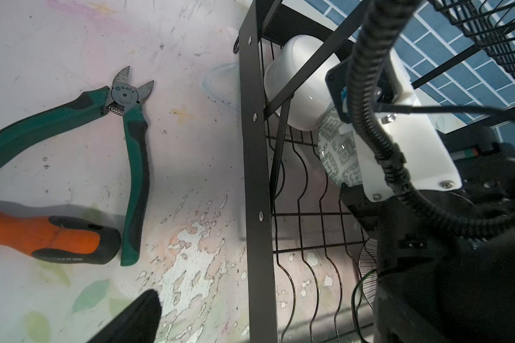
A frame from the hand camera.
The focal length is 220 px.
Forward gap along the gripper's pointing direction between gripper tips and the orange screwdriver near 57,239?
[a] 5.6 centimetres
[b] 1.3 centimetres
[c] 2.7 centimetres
a
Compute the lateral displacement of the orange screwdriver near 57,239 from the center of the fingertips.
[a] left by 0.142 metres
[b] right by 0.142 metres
a
